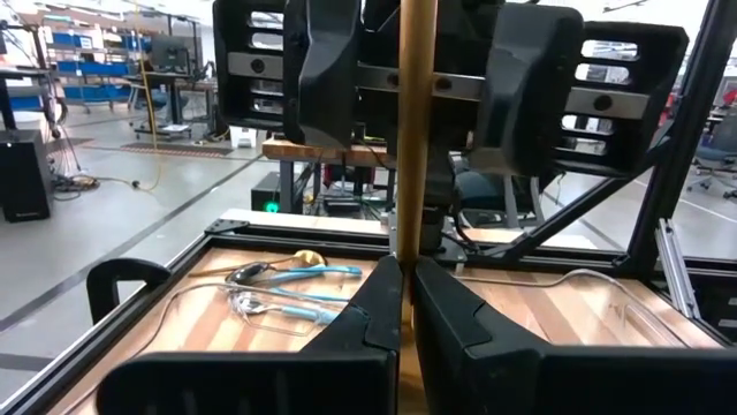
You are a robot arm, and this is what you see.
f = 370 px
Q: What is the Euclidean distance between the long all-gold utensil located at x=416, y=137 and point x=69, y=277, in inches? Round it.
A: It's about 102 in.
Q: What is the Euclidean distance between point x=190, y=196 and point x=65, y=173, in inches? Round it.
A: It's about 48 in.
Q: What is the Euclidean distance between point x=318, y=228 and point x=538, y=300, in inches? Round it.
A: It's about 15 in.
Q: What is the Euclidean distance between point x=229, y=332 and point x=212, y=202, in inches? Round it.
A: It's about 121 in.
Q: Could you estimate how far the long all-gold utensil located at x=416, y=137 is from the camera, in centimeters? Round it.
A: The camera is 9 cm from the long all-gold utensil located at x=416, y=137.
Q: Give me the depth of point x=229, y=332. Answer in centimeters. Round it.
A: Around 43 cm.
